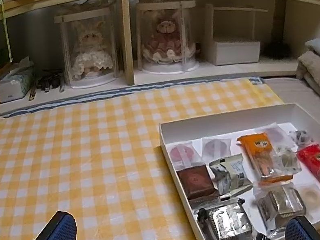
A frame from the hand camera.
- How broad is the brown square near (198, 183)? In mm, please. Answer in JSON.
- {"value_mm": 48}
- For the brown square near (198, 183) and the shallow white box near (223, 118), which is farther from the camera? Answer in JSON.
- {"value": "shallow white box"}
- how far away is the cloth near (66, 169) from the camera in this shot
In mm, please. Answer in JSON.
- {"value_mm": 411}
